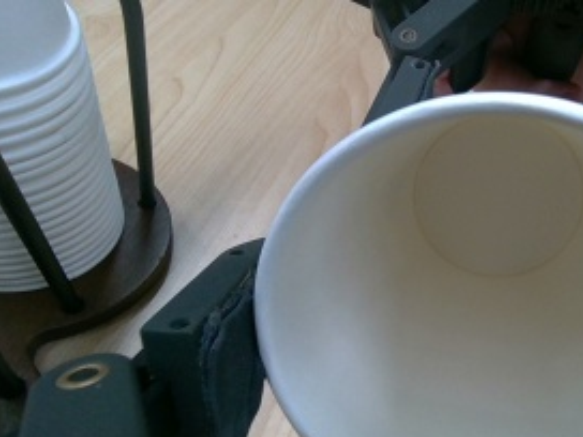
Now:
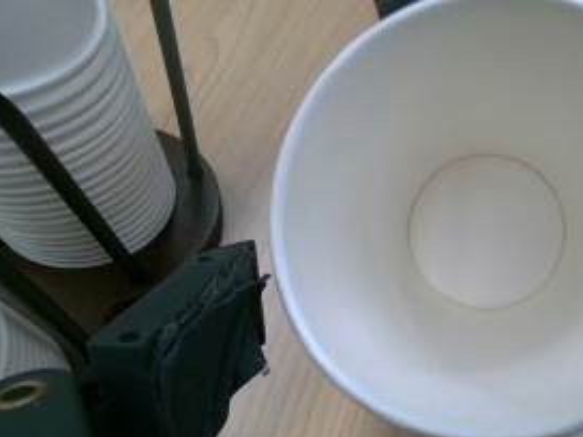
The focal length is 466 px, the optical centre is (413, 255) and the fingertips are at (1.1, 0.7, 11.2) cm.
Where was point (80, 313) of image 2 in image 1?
[0, 342]
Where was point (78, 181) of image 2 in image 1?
[25, 193]
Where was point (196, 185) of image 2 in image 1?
[147, 215]
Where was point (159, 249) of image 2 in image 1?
[100, 277]
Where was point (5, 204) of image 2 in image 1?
out of view
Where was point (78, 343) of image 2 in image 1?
out of view
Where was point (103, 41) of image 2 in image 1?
[72, 57]
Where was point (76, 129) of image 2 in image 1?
[31, 139]
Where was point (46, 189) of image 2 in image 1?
out of view
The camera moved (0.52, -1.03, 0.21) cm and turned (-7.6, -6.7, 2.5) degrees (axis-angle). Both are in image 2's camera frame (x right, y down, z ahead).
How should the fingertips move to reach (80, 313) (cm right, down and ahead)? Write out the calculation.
Same point in image 1: (0, 342)
Lens distortion: small
Corrected for the turn = (0, 342) rotated by (7.6, 6.7, -2.5) degrees = (97, 289)
Disparity in y = 289 - 313 = -24 px
Pixels from centre = 289 - 255 = 34 px
Depth = (focal length * move down - pixels from centre * move ahead) / disparity = (466 * (-1.03) - 34 * 0.21) / (-24) = (-479.98 - 7.14) / (-24) = -487.12 / (-24) = 20.3 cm
Right of the camera ~ -14.7 cm
Down from the camera ~ 2.6 cm
From the fingertips = (right, down, depth) - fingertips = (-14.7, 2.6, 20.3) - (1.1, 0.7, 11.2) = (-15.8, 1.9, 9.1) cm
Would the fingertips close on that exact spot? no
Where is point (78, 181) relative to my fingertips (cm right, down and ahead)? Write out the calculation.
Same point in image 1: (25, 193)
Lens distortion: small
Corrected for the turn = (25, 193) rotated by (7.6, 6.7, -2.5) degrees = (99, 152)
Disparity in y = 152 - 181 = -29 px
Pixels from centre = 152 - 255 = -103 px
Depth = (focal length * move down - pixels from centre * move ahead) / disparity = (466 * (-1.03) - (-103) * 0.21) / (-29) = (-479.98 - (-21.63)) / (-29) = -458.35 / (-29) = 15.8 cm
Right of the camera ~ -11.5 cm
Down from the camera ~ -2.6 cm
From the fingertips = (right, down, depth) - fingertips = (-11.5, -2.6, 15.8) - (1.1, 0.7, 11.2) = (-12.6, -3.3, 4.6) cm
Would the fingertips close on that exact spot? no
